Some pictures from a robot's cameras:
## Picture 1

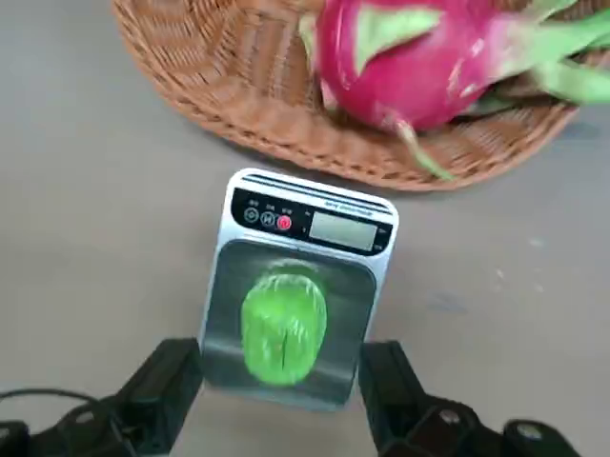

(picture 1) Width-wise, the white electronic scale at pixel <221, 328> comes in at 14 cm.
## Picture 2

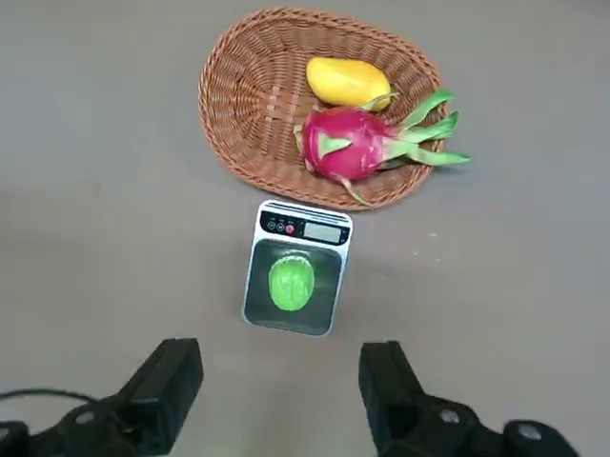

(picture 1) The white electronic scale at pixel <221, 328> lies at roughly 33 cm from the camera.
